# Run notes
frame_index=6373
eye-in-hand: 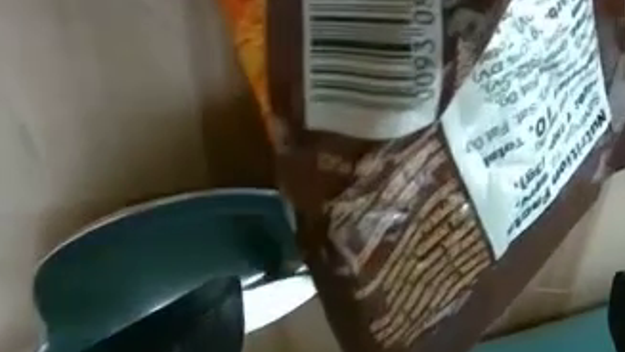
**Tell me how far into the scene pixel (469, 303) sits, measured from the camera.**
The depth is 11.2 centimeters.

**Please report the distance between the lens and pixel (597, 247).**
Estimated at 14.9 centimeters.

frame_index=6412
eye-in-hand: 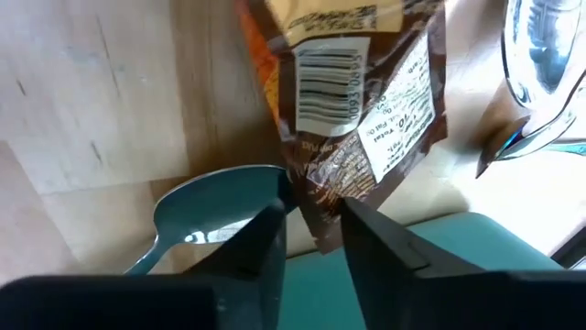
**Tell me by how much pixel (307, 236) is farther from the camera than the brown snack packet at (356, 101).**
The gap is 7.1 centimeters.

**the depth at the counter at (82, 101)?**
I'd estimate 7.8 centimeters.

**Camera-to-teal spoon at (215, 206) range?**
Around 10.4 centimeters.

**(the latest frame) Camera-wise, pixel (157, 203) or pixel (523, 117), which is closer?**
Pixel (157, 203), I think.

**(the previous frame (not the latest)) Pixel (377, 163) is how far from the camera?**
It's roughly 8.4 centimeters from the lens.

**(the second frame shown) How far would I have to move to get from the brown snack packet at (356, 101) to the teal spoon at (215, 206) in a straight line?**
Around 5.9 centimeters, point to point.

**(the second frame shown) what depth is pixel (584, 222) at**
Its depth is about 31.7 centimeters.

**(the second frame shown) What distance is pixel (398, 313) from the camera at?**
Close to 6.9 centimeters.

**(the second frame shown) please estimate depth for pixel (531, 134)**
Its depth is about 14.1 centimeters.

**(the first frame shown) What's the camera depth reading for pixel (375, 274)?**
Roughly 9.5 centimeters from the viewpoint.

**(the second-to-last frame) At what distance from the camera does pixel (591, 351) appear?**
Looks like 14.2 centimeters.

